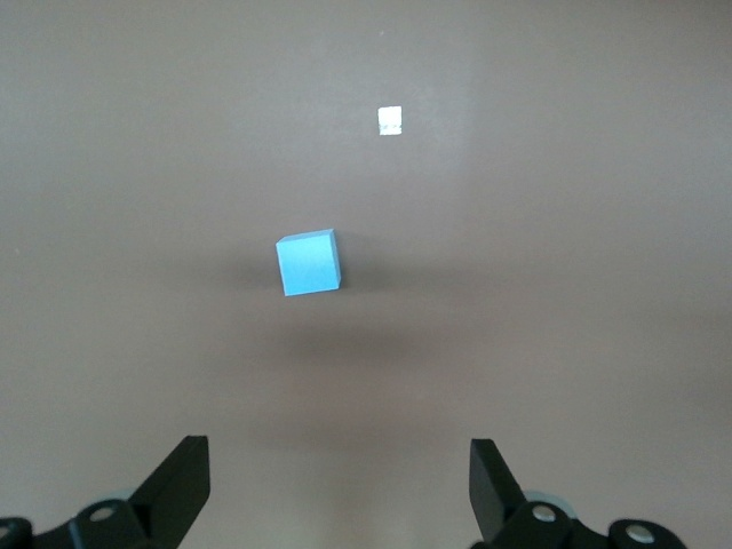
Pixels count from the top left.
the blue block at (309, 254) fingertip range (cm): 34.7
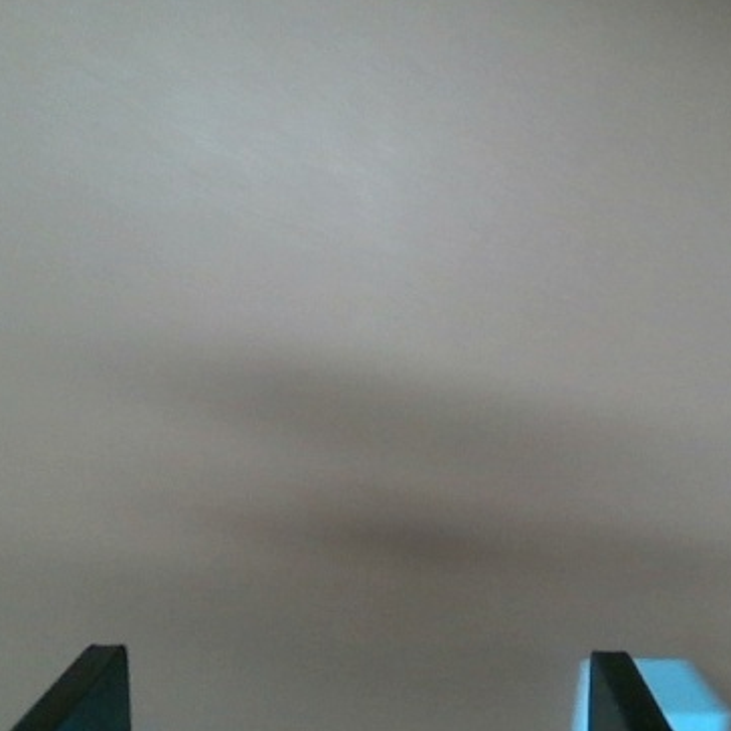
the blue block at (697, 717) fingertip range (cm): 34.5
